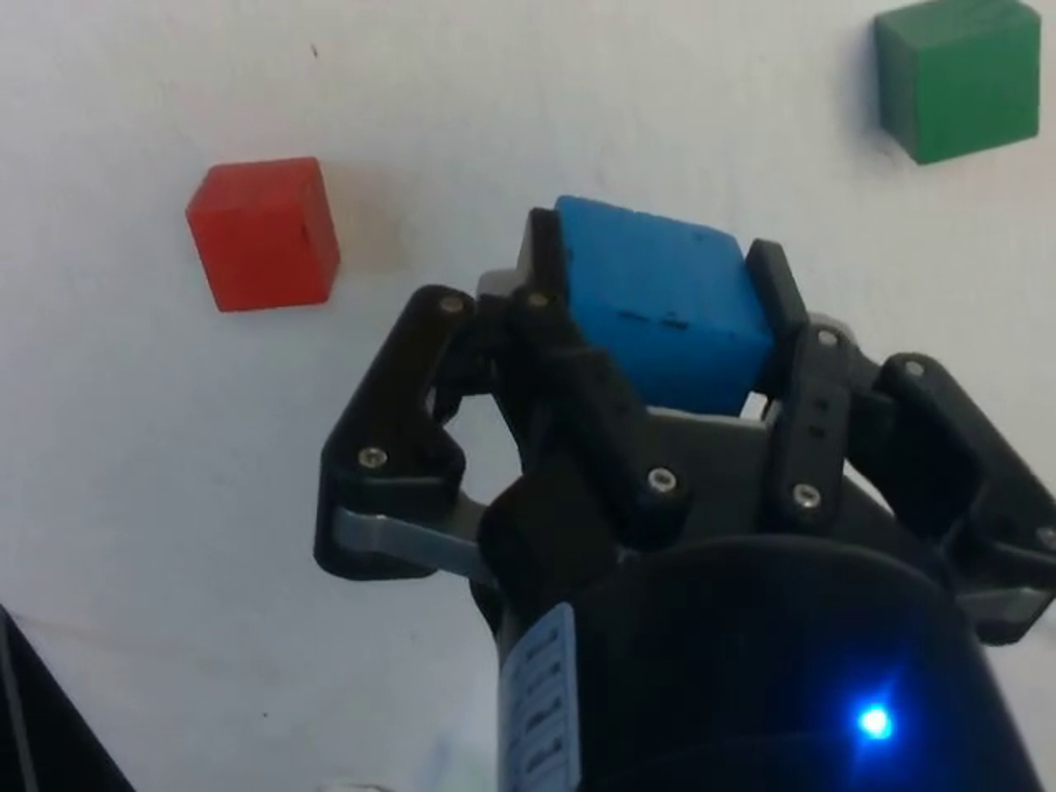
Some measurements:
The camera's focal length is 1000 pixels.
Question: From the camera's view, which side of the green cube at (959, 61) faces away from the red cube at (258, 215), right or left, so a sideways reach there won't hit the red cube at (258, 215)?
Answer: Right.

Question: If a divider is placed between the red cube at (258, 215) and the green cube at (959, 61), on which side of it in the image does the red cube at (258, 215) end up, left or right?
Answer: Left.

